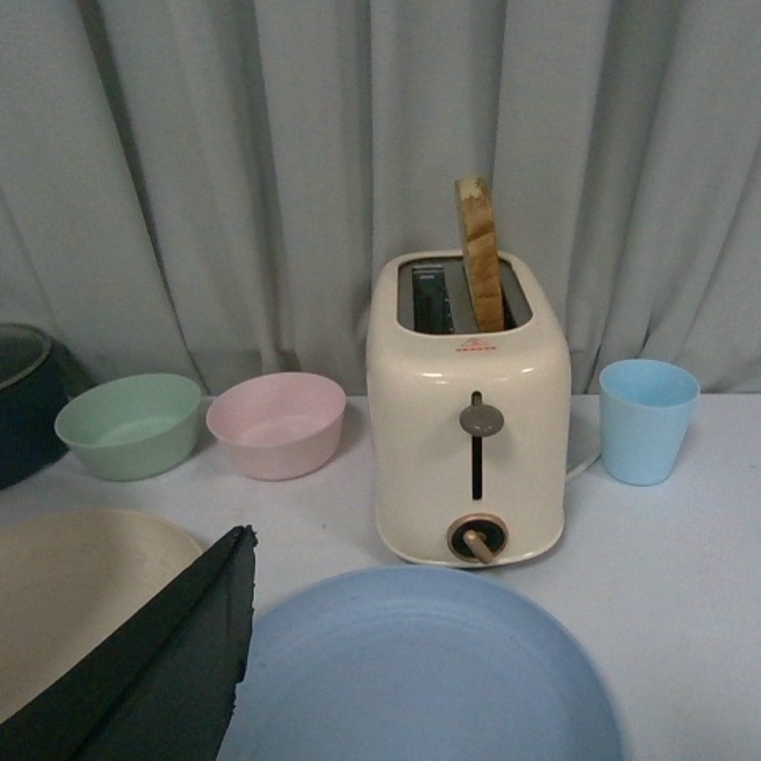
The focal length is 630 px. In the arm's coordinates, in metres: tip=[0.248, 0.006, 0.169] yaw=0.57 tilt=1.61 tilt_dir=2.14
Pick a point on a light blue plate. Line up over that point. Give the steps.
Light blue plate: at (419, 674)
Going straight down, the gripper lands: below the image
Offset right in the image ≈ -0.026 m
Offset up in the image ≈ 0.165 m
Image right, in the arm's axes = (cos(yaw), sin(yaw)) = (cos(0.57), sin(0.57)) = (0.842, 0.540)
Image up, in the arm's axes = (-sin(yaw), cos(yaw)) = (-0.540, 0.842)
Move = offset right * image right + offset up * image up = -0.026 * (0.842, 0.540) + 0.165 * (-0.540, 0.842) = (-0.111, 0.125) m
Target = tip + move = (0.248, 0.006) + (-0.111, 0.125) = (0.137, 0.131) m
Distance to move = sqrt((-0.111)^2 + 0.125^2) = 0.167 m
Lined up before moving (within 0.02 m)? 0.167 >= 0.02, so no
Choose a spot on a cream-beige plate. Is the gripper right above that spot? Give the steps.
Cream-beige plate: at (40, 603)
Going straight down, the gripper lands: below the image
Offset right in the image ≈ -0.279 m
Offset up in the image ≈ 0.222 m
Image right, in the arm's axes = (cos(yaw), sin(yaw)) = (cos(0.57), sin(0.57)) = (0.842, 0.540)
Image up, in the arm's axes = (-sin(yaw), cos(yaw)) = (-0.540, 0.842)
Move = offset right * image right + offset up * image up = -0.279 * (0.842, 0.540) + 0.222 * (-0.540, 0.842) = (-0.355, 0.036) m
Target = tip + move = (0.248, 0.006) + (-0.355, 0.036) = (-0.107, 0.042) m
Distance to move = sqrt((-0.355)^2 + 0.036^2) = 0.357 m
Lined up (within 0.02 m)? 0.357 >= 0.02, so no
